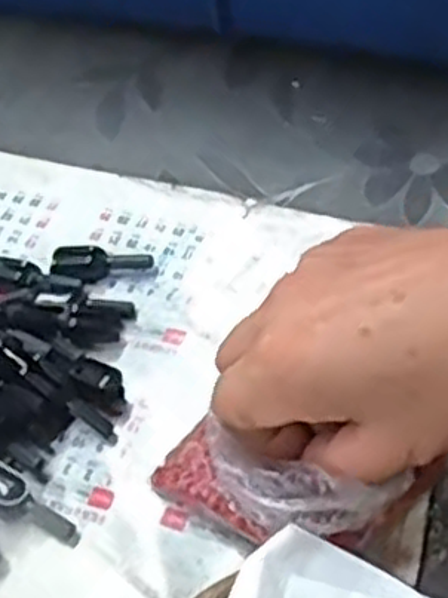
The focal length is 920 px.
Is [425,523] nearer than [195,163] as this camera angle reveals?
Yes

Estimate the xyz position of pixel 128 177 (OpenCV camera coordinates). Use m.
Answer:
(-0.044, -0.057, 0.428)

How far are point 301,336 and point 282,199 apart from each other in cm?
15.3

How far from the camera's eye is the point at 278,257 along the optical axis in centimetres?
39.2

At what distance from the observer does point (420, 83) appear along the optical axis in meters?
0.445

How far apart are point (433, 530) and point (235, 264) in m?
0.139

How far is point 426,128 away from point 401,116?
1.5 cm

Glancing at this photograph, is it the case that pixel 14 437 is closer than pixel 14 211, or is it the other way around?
pixel 14 437

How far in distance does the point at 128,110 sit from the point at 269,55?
0.256 ft

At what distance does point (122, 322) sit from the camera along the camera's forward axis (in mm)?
385

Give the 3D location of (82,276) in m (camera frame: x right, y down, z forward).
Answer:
(-0.060, -0.010, 0.396)

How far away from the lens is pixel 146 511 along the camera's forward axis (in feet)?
1.104

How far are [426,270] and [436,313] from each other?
0.64 inches

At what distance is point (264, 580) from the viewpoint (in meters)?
0.290

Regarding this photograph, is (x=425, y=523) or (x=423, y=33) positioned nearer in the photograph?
(x=425, y=523)

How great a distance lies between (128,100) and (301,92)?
8.8 cm

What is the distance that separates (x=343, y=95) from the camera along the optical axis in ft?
1.474

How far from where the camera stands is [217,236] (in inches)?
15.91

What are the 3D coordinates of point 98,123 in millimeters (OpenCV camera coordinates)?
(-62, -87, 455)

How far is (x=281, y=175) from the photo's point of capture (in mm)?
424

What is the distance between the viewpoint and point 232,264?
1.297ft
